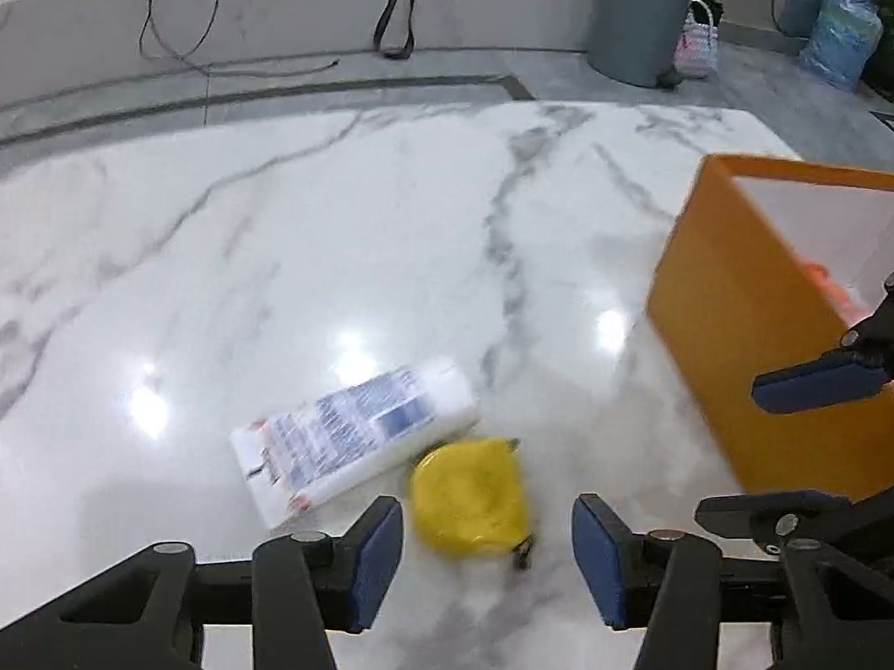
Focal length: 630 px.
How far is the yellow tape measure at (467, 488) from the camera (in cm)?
28.6
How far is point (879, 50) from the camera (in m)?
2.160
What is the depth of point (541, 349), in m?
0.364
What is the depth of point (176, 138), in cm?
46.4
